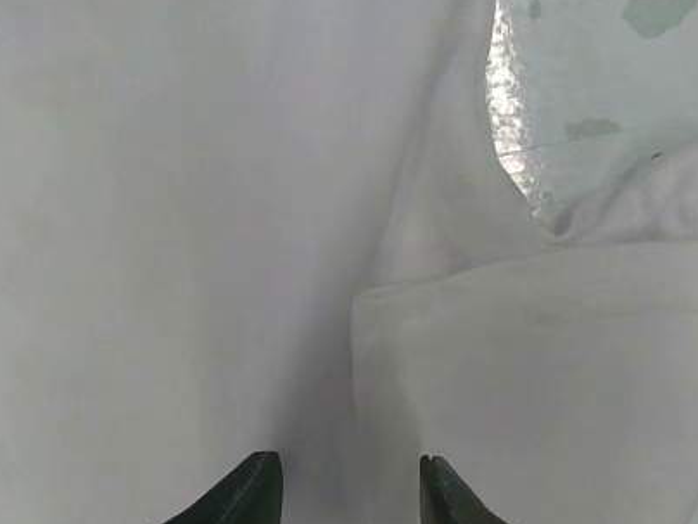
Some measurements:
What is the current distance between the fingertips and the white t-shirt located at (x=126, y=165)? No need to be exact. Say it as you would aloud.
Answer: Eighty-nine millimetres
